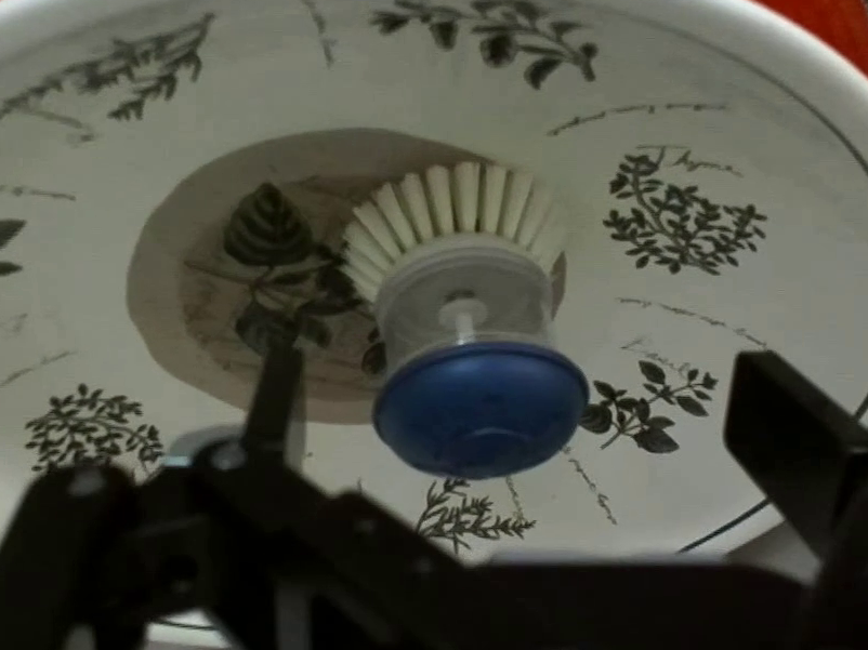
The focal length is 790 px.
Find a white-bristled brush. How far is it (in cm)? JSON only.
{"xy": [448, 201], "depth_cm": 23.2}
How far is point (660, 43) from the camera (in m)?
0.162
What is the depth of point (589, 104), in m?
0.207
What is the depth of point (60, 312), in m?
0.265
